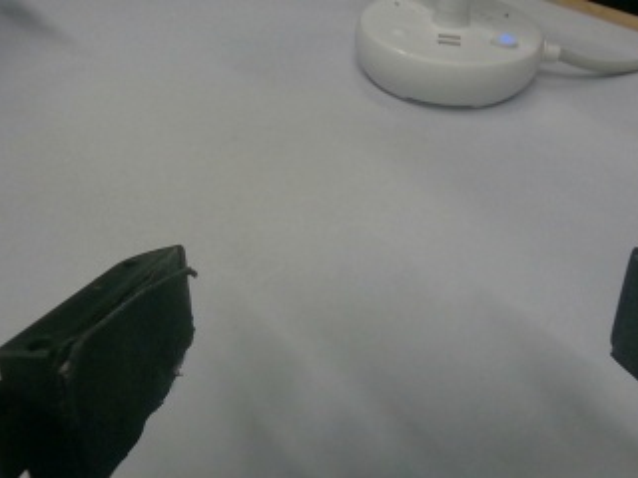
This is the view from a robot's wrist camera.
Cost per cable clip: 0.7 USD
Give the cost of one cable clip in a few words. 0.7 USD
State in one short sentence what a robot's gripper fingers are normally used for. They are used for grasping and holding objects.
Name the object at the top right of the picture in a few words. A round white base with a cable
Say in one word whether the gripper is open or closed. Open
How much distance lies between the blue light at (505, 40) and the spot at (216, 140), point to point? roughly 17.4 centimetres
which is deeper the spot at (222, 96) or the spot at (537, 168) the spot at (222, 96)
